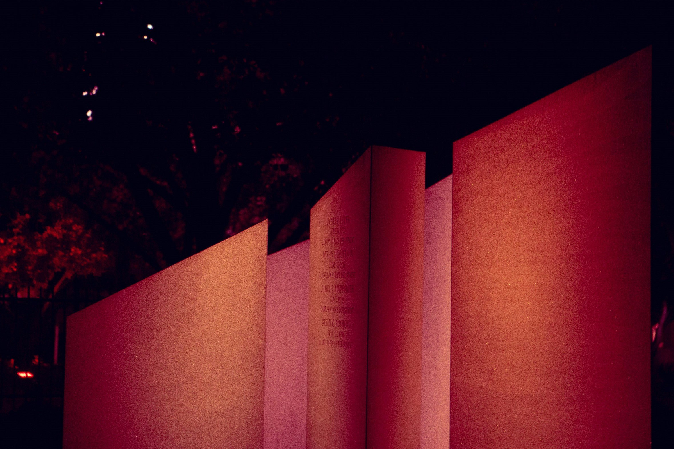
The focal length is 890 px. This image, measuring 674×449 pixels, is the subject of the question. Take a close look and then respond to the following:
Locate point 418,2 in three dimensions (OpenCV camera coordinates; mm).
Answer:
(1099, -3004, 12058)

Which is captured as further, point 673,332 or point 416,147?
point 673,332

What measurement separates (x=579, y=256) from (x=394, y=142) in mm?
7445

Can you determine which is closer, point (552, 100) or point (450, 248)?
point (552, 100)

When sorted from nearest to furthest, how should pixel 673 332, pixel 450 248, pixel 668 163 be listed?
pixel 450 248 < pixel 668 163 < pixel 673 332

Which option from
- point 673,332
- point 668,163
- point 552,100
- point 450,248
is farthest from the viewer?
point 673,332

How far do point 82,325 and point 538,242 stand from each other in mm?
3762

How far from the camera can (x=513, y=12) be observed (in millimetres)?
11750

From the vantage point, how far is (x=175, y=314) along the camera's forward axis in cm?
736

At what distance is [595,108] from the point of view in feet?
18.1

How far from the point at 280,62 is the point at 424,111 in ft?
7.08

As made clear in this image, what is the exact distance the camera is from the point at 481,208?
643 cm

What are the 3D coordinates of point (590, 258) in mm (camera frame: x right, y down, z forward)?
(1509, 201, 5525)

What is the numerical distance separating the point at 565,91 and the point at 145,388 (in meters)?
4.03

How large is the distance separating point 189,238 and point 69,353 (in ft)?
23.7

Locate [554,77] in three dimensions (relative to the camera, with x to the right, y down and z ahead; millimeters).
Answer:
(2859, -1958, 12066)

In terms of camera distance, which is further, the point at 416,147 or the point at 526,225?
the point at 416,147

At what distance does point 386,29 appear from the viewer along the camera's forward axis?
40.3ft

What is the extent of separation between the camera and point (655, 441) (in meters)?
11.8

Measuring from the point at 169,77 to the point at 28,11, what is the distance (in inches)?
87.5

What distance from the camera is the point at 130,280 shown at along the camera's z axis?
32.0 meters

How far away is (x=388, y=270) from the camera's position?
6748 mm

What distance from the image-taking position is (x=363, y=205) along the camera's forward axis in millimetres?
6711
